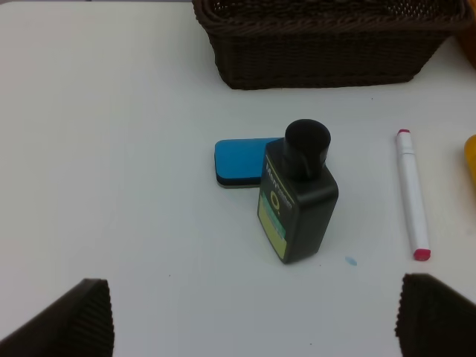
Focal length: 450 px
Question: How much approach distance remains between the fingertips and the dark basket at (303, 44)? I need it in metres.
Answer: 0.378 metres

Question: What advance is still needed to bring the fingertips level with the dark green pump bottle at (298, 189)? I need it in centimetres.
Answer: 19.4 centimetres

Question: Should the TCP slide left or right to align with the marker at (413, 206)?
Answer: right

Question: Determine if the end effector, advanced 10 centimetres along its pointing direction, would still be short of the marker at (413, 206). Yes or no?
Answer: yes

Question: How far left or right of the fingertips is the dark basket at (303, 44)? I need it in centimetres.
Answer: 6.1 centimetres to the right

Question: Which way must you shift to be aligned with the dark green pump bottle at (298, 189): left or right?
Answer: right

